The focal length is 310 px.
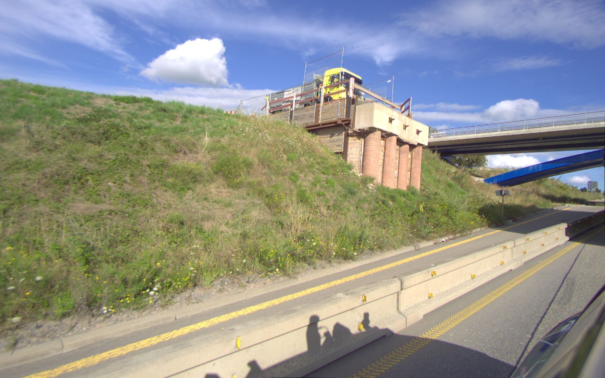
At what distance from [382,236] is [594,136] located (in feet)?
123

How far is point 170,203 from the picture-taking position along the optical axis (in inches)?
331

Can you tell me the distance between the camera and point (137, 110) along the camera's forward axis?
13.4 m

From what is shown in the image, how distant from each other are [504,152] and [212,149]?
45.4 meters

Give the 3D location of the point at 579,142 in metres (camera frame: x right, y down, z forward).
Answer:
(32.65, -4.84, 36.29)

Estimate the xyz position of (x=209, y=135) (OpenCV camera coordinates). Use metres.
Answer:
(-3.71, -2.00, 13.08)

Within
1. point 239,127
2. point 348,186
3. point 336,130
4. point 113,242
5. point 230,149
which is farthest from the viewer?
point 336,130

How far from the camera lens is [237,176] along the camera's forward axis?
10675 mm

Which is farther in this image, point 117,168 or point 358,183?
point 358,183

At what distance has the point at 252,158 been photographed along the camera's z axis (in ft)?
37.8

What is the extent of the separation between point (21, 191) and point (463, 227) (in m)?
11.6

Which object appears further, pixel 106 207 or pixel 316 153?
pixel 316 153

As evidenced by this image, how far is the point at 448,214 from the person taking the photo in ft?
34.5

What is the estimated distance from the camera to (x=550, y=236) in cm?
793

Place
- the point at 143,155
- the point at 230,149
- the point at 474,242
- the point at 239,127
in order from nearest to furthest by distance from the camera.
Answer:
the point at 474,242
the point at 143,155
the point at 230,149
the point at 239,127

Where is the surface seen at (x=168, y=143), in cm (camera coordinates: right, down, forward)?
(-462, -143, 1110)

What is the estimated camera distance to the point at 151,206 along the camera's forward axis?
804 cm

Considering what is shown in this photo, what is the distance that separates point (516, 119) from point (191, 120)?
3598 cm

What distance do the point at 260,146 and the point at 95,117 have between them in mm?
6311

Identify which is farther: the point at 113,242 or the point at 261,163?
the point at 261,163

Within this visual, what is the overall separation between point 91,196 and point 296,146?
9641 millimetres

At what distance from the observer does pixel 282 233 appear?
8326 millimetres

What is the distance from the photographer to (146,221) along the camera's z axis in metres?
7.21
